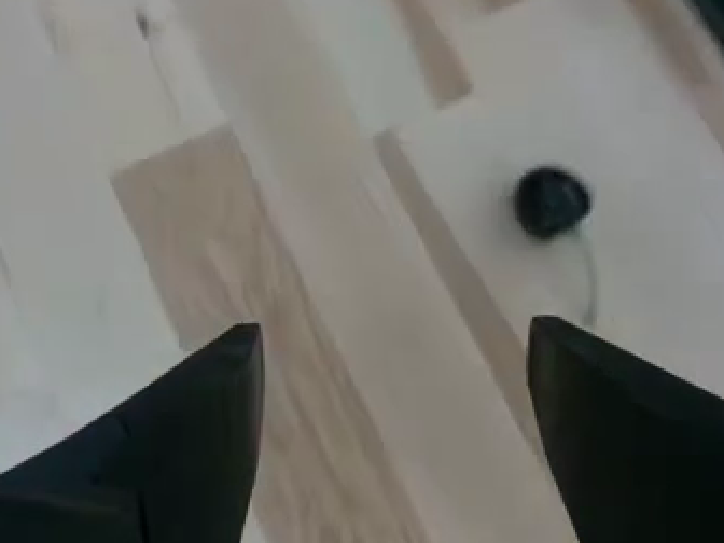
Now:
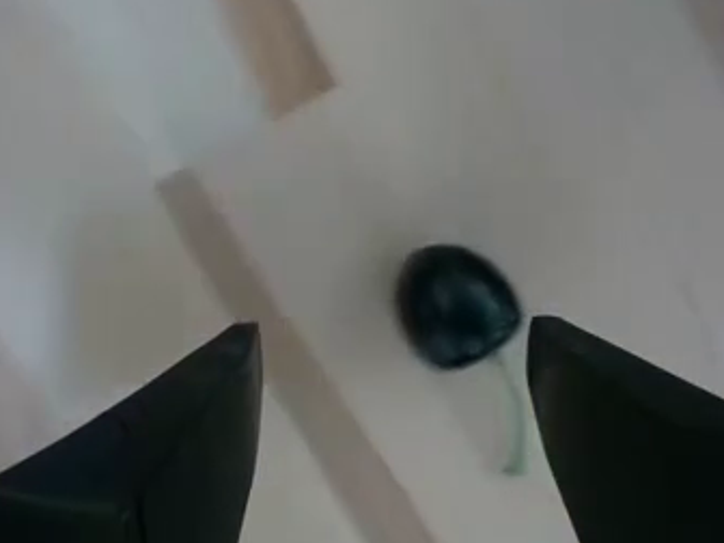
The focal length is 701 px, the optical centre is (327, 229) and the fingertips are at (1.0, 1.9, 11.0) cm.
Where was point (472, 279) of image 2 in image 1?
[562, 184]
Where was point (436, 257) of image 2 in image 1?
[538, 173]
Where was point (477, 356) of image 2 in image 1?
[564, 223]
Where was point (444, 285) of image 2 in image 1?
[543, 188]
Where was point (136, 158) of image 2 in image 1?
[360, 123]
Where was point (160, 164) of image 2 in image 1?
[373, 127]
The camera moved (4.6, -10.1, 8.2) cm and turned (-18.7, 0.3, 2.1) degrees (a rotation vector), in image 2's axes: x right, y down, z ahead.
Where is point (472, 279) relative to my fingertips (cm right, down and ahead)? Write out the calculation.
Match in image 1: (562, 184)
Lens distortion: small
Without the rotation = (562, 184) rotated by (18.7, -0.3, -2.1) degrees = (570, -69)
Shift in y = -69 - 279 = -348 px
Pixels from centre = -69 - 229 = -298 px
Depth = (focal length · move down - pixels from centre · move ahead) / shift = (701 · (-10.1) - (-298) · 8.2) / (-348) = (-7080.1 - (-2443.6)) / (-348) = -4636.5 / (-348) = 13.3 cm
Right of the camera = (x - centre x) · depth / focal length = (472 - 327) · 13.3 / 701 = 2.8 cm
Down from the camera = (y - centre y) · depth / focal length = (279 - 229) · 13.3 / 701 = 0.9 cm
Offset = (right, down, depth) - fingertips = (2.8, 0.9, 13.3) - (1.0, 1.9, 11.0) = (1.8, -1.0, 2.3) cm
Between the fingers? no
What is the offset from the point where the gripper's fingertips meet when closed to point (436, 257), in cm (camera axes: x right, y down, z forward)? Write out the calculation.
Match in image 1: (538, 173)
Lens distortion: small
Without the rotation = (538, 173) rotated by (18.7, -0.3, -2.1) degrees = (545, -81)
Shift in y = -81 - 257 = -338 px
Pixels from centre = -81 - 229 = -310 px
Depth = (focal length · move down - pixels from centre · move ahead) / shift = (701 · (-10.1) - (-310) · 8.2) / (-338) = (-7080.1 - (-2542)) / (-338) = -4538.1 / (-338) = 13.4 cm
Right of the camera = (x - centre x) · depth / focal length = (436 - 327) · 13.4 / 701 = 2.1 cm
Down from the camera = (y - centre y) · depth / focal length = (257 - 229) · 13.4 / 701 = 0.5 cm
Offset = (right, down, depth) - fingertips = (2.1, 0.5, 13.4) - (1.0, 1.9, 11.0) = (1.1, -1.4, 2.4) cm
Between the fingers? no
